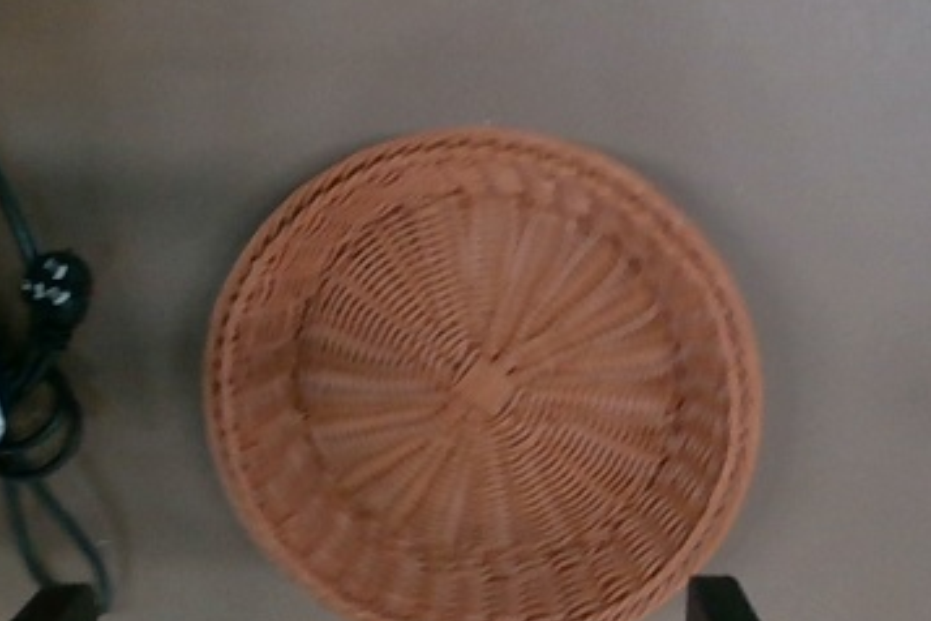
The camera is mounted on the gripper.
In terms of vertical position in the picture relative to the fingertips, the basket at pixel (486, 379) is further up.
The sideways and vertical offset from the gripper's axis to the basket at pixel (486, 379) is 0.8 cm left and 8.8 cm down.
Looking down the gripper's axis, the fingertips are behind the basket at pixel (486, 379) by 40.0 cm.
